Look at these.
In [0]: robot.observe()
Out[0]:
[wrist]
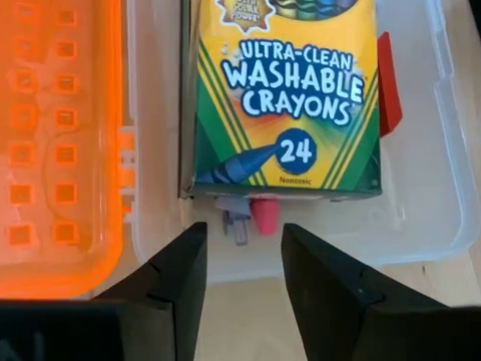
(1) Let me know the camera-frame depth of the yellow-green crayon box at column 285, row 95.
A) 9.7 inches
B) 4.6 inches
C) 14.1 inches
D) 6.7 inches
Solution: B) 4.6 inches
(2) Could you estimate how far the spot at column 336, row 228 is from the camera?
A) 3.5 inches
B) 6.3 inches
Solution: B) 6.3 inches
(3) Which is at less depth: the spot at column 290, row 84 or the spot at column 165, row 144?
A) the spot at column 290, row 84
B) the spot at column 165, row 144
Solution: A) the spot at column 290, row 84
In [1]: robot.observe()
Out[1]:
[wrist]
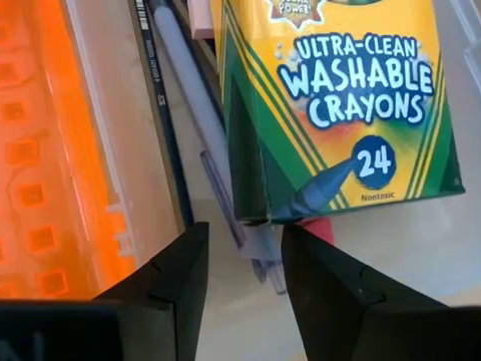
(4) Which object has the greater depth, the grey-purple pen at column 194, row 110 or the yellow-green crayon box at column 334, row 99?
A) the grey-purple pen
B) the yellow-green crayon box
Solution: A) the grey-purple pen
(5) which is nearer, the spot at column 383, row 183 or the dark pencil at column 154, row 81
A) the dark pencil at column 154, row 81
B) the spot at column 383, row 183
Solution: B) the spot at column 383, row 183
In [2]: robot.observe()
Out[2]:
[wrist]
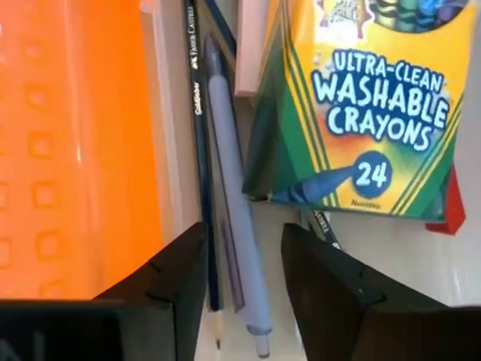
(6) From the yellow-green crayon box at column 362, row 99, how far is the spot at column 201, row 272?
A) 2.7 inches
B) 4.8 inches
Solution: A) 2.7 inches
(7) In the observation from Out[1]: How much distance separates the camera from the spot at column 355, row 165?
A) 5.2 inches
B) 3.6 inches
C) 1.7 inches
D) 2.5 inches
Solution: B) 3.6 inches
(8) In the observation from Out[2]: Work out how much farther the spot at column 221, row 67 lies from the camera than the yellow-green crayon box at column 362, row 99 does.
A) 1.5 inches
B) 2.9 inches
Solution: A) 1.5 inches
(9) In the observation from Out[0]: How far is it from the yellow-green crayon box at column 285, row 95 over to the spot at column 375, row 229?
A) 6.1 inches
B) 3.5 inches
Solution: B) 3.5 inches
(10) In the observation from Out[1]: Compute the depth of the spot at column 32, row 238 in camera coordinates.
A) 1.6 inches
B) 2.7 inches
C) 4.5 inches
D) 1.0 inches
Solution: C) 4.5 inches
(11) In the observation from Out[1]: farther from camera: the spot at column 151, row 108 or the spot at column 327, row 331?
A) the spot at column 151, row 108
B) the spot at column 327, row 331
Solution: A) the spot at column 151, row 108
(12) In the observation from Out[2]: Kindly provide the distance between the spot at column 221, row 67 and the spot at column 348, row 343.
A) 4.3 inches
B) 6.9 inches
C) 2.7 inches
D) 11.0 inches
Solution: A) 4.3 inches
